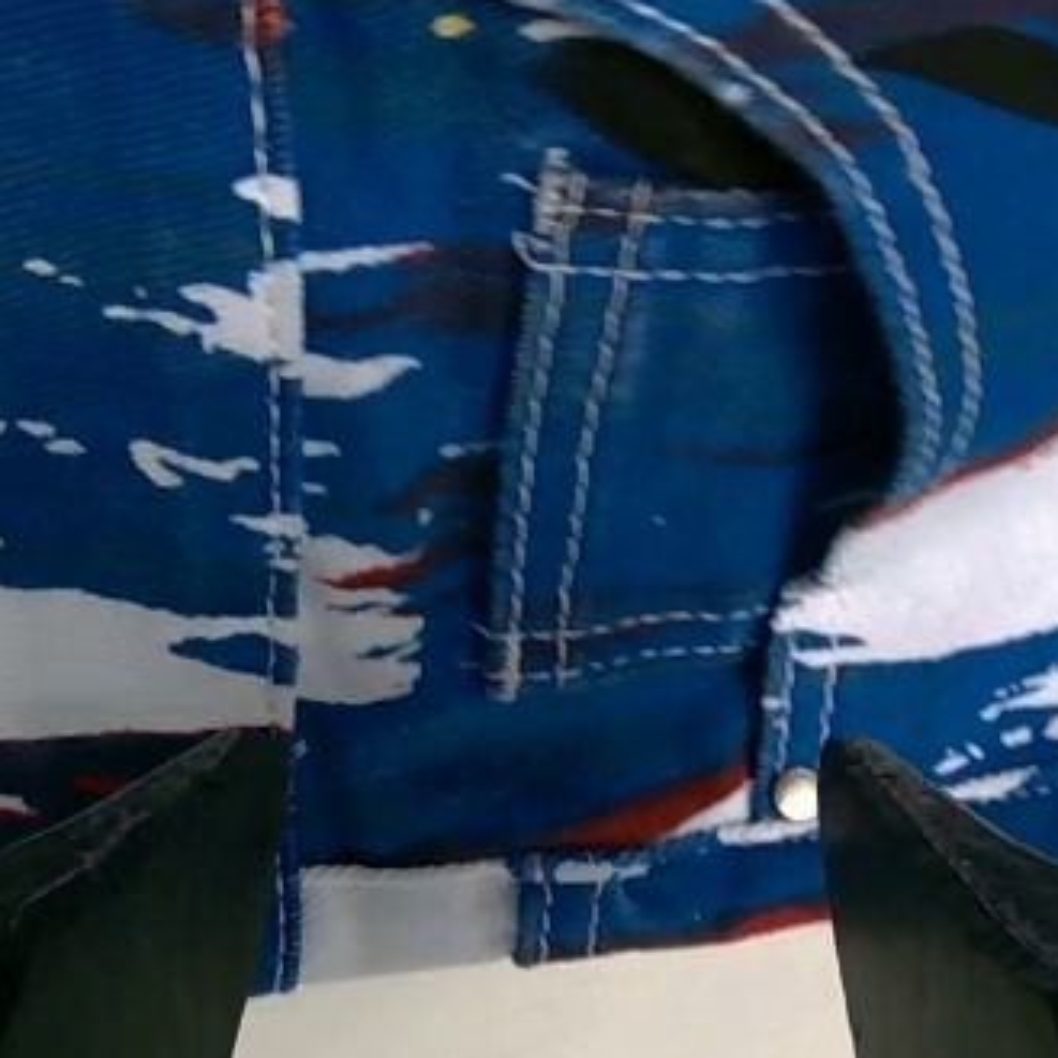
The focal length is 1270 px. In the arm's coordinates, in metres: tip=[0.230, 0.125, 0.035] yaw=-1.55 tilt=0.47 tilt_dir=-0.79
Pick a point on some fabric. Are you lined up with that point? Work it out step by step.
Fabric: at (554, 329)
Spot straight below the gripper: (507, 694)
Offset right in the image ≈ 0.006 m
Offset up in the image ≈ 0.049 m
Image right, in the arm's axes = (cos(yaw), sin(yaw)) = (cos(-1.55), sin(-1.55)) = (0.021, -1.000)
Image up, in the arm's axes = (-sin(yaw), cos(yaw)) = (1.000, 0.021)
Move = offset right × image right + offset up × image up = 0.006 × (0.021, -1.000) + 0.049 × (1.000, 0.021) = (0.049, -0.005) m
Target = tip + move = (0.230, 0.125) + (0.049, -0.005) = (0.279, 0.120) m
Distance to move = √(0.049² + (-0.005)²) = 0.049 m
Lined up (within 0.02 m)? 0.049 ≥ 0.02, so no
